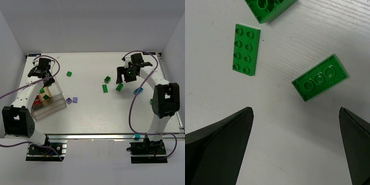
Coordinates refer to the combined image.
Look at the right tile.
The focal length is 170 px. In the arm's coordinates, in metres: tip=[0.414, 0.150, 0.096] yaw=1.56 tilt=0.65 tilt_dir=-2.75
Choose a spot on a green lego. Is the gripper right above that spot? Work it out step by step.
Green lego: at (320, 77)
Where the gripper would land: (314, 89)
Error right in the image ≈ 0.007 m
Error up in the image ≈ 0.015 m
Image right, in the arm's axes = (cos(yaw), sin(yaw)) = (cos(1.56), sin(1.56)) = (0.011, 1.000)
Image up, in the arm's axes = (-sin(yaw), cos(yaw)) = (-1.000, 0.011)
Move = error right × image right + error up × image up = 0.007 × (0.011, 1.000) + 0.015 × (-1.000, 0.011) = (-0.015, 0.007) m
New position = tip + move = (0.414, 0.150) + (-0.015, 0.007) = (0.399, 0.157) m
Distance to move = √((-0.015)² + 0.007²) = 0.017 m
Lined up (within 0.02 m)? 0.017 < 0.02, so yes
